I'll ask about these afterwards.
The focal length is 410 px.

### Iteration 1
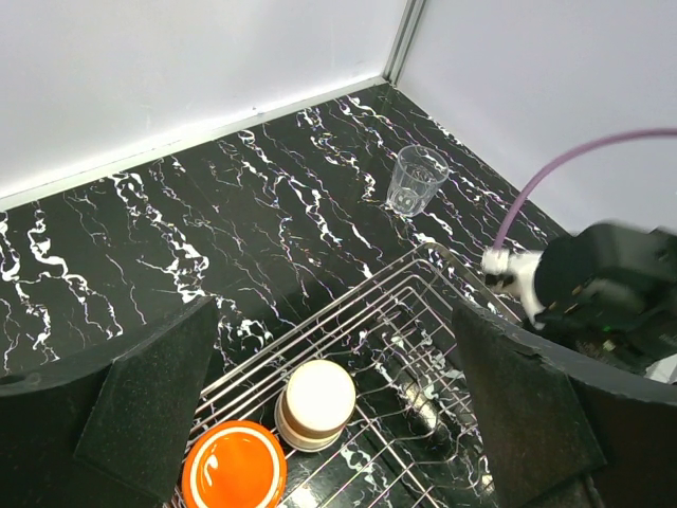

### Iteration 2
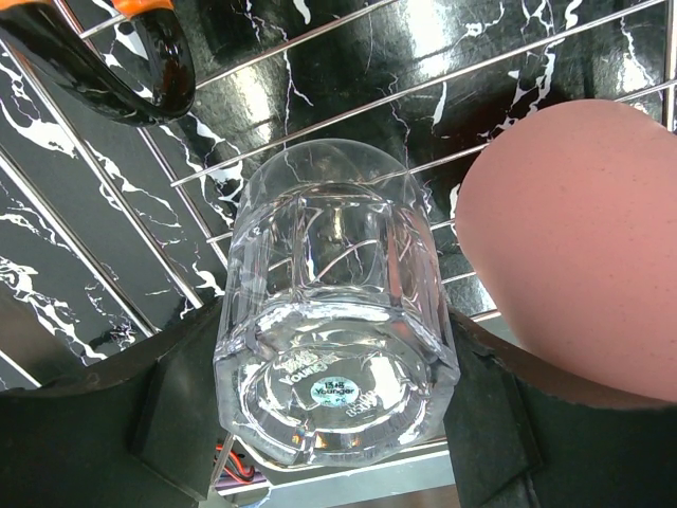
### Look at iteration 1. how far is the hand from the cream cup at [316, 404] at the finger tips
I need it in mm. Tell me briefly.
That's about 251 millimeters.

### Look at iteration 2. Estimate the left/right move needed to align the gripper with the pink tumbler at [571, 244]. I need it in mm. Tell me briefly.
Roughly 63 millimeters to the right.

